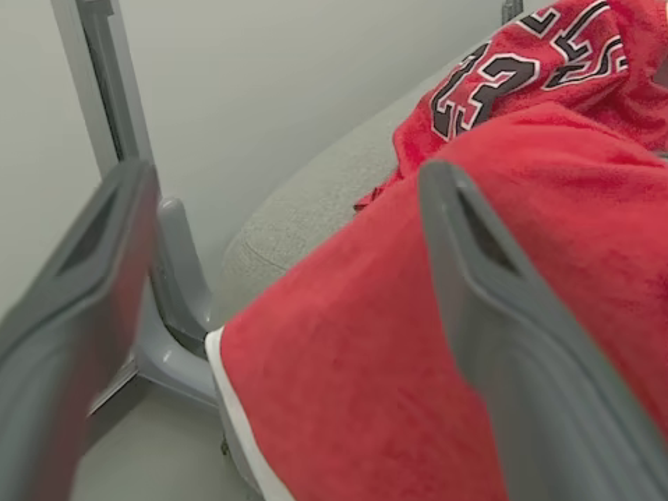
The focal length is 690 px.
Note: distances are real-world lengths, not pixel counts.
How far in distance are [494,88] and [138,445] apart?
1.981ft

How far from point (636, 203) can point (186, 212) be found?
28.94 inches

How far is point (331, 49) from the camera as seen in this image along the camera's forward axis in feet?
3.218

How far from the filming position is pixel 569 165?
0.133m

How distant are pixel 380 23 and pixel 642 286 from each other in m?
1.017

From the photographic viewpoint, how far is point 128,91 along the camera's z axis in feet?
2.325

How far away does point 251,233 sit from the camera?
21.34 inches

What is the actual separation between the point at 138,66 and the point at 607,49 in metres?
0.490

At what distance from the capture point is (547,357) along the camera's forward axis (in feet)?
0.256

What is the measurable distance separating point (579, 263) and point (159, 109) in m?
0.686

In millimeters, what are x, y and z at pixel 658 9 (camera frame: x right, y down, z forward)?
(193, -142, 391)

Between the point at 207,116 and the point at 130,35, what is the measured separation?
0.155 meters

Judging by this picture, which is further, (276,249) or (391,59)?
(391,59)

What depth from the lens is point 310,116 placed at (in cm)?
98.5

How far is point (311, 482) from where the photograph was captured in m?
0.171

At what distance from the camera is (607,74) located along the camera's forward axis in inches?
15.91

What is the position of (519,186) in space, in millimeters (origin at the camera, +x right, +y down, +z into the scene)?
(37, -13, 135)

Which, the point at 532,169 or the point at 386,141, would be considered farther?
the point at 386,141

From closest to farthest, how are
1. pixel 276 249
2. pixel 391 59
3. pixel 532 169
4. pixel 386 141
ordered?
pixel 532 169 < pixel 276 249 < pixel 386 141 < pixel 391 59

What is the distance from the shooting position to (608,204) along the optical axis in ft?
0.430

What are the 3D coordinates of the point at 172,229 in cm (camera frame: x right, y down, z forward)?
(-19.0, -2.5, 80.9)

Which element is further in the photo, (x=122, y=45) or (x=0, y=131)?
(x=122, y=45)

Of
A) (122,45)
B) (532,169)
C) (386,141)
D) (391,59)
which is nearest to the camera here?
(532,169)
